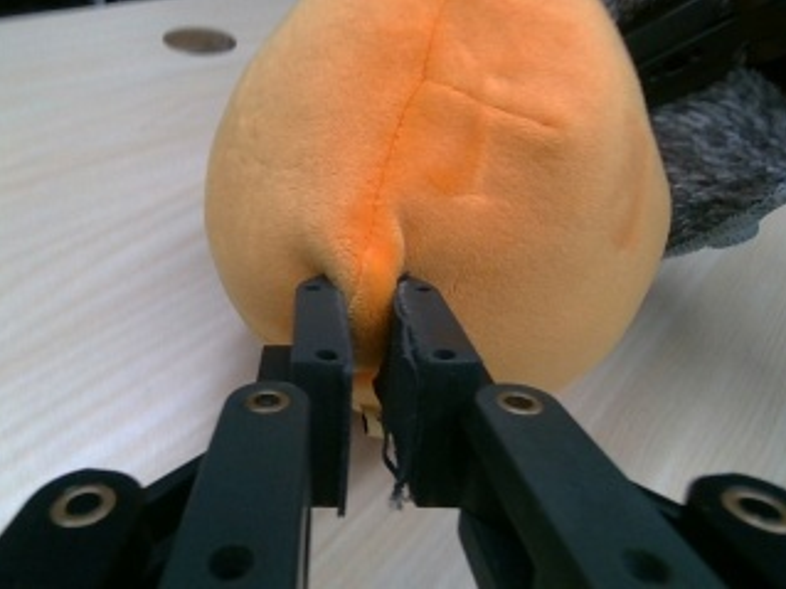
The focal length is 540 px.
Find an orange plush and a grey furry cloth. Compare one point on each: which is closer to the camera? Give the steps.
Orange plush: at (434, 151), depth ≈ 9.9 cm
Grey furry cloth: at (747, 151), depth ≈ 14.6 cm
Compare the depths: 9.9 < 14.6
Closer to the camera: orange plush
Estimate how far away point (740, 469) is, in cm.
17.4
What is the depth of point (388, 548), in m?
0.14
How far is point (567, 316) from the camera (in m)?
0.11
